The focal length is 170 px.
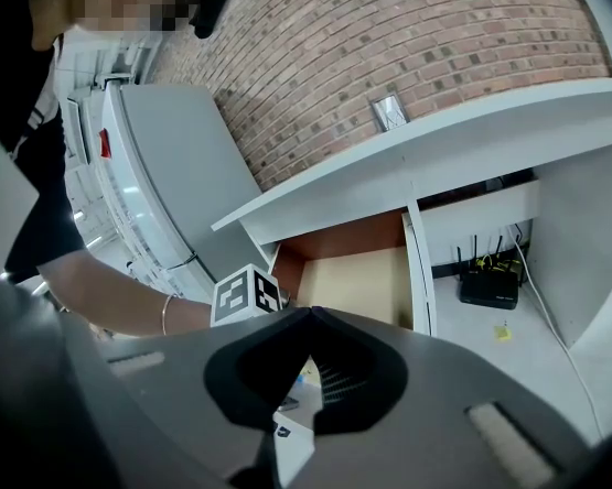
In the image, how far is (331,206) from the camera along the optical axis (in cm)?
23.4

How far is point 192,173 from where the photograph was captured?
594 mm

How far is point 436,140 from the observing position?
0.422 ft

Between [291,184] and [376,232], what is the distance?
0.195 metres

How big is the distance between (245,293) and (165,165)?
0.683 meters

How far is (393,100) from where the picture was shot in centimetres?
44.2

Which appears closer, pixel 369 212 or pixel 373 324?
pixel 373 324

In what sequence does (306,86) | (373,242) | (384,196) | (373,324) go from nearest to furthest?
(373,324) → (384,196) → (373,242) → (306,86)

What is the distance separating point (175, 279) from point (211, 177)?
0.574m

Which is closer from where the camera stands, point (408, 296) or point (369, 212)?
point (369, 212)

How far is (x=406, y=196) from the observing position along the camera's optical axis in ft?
0.589

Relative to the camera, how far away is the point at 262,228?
333 millimetres

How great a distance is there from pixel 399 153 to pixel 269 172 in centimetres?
85.5

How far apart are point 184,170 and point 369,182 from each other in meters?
0.733

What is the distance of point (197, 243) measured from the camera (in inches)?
23.47

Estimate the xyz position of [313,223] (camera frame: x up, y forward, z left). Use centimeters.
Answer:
(3.5, 26.7, -1.2)

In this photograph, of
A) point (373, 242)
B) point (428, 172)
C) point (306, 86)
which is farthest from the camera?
point (306, 86)

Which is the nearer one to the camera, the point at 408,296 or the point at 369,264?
the point at 408,296

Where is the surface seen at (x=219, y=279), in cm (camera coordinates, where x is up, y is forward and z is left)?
(-14.8, 64.9, 35.5)

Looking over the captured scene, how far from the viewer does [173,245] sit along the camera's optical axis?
1.741ft

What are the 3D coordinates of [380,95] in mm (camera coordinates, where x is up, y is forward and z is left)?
(572, 458, -288)

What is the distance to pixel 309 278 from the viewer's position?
0.428 meters

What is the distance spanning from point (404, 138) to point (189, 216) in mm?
718
